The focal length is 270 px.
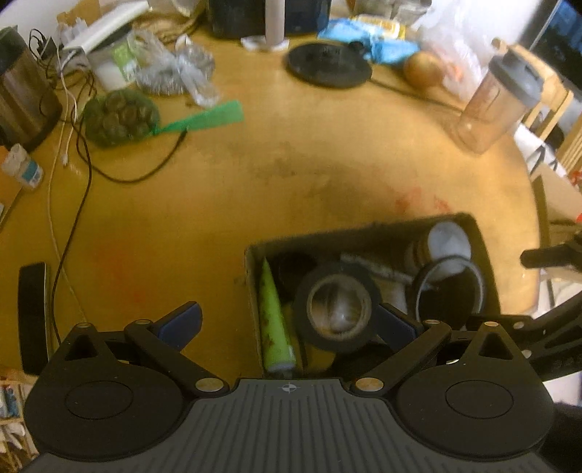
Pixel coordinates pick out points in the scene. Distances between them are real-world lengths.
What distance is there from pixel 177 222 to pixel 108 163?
15.9 cm

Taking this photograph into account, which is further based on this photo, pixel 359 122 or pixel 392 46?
pixel 392 46

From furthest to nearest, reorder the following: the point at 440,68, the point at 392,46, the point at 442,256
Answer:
the point at 392,46 → the point at 440,68 → the point at 442,256

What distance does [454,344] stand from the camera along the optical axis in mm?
79

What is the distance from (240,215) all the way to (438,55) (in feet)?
1.623

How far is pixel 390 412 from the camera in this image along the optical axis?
50 millimetres

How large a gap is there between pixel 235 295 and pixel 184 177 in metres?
0.155

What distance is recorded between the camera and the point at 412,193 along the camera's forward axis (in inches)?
12.42

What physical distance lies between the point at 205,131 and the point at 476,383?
373 millimetres

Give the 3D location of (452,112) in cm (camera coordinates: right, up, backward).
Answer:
(29.8, 23.9, -38.7)

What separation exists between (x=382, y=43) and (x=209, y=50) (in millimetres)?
331

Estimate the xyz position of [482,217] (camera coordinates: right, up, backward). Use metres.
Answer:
(0.274, 0.039, -0.314)

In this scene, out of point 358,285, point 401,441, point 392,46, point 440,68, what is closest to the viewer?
point 401,441

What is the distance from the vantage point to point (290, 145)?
12.89 inches

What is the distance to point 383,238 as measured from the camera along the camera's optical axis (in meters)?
0.244

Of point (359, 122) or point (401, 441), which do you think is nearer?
point (401, 441)

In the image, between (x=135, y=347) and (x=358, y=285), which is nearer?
(x=135, y=347)

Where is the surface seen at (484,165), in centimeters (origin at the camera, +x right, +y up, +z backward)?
(32.4, 13.1, -35.0)

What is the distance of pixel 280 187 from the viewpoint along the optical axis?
305mm

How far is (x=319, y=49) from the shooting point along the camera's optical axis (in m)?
0.375

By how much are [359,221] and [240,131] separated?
0.630ft

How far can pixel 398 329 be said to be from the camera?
104 mm

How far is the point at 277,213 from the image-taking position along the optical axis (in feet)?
0.965
